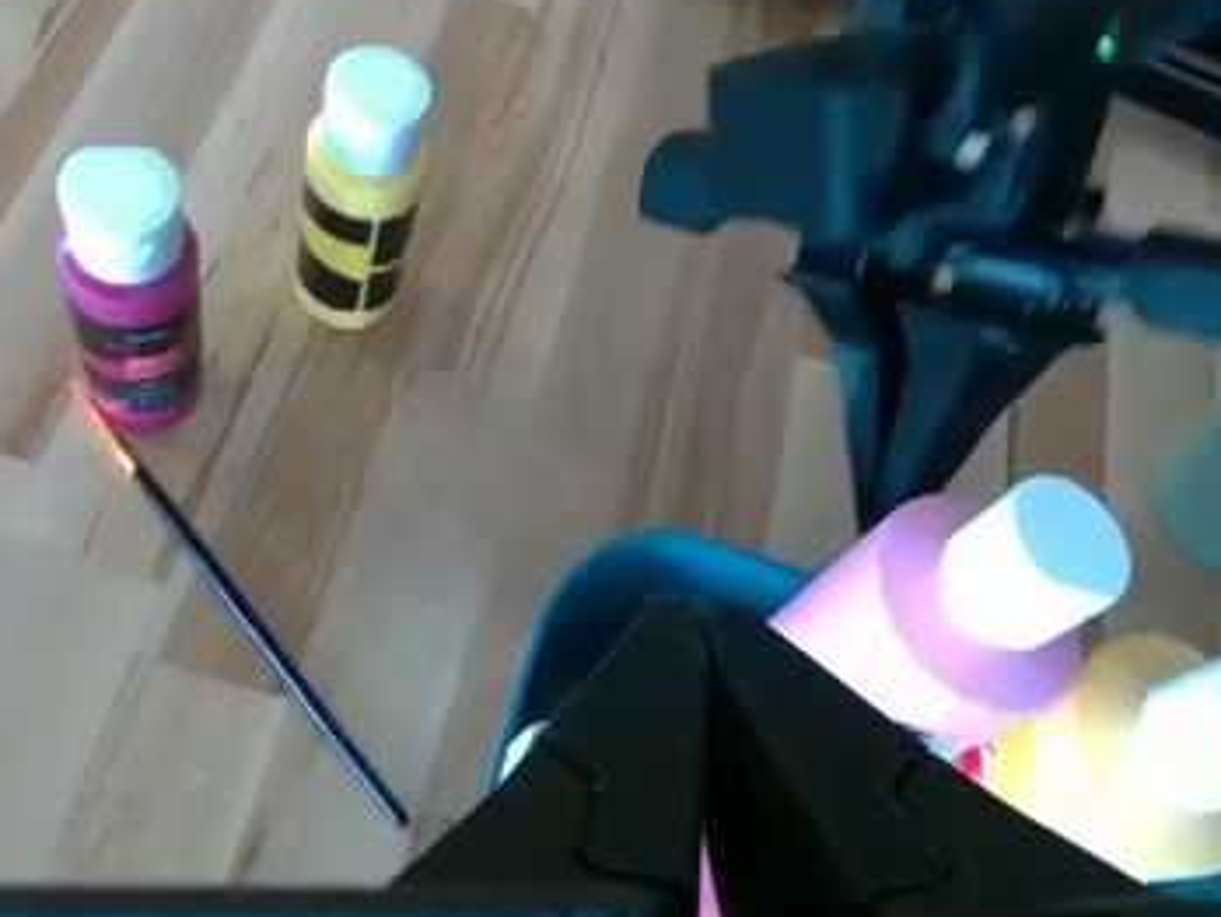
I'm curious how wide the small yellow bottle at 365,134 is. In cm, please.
3.2 cm
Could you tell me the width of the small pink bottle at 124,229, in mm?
31 mm
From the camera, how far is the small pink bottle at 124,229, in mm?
259 mm
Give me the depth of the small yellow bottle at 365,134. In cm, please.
29.2 cm
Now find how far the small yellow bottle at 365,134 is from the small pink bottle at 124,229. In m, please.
0.067 m
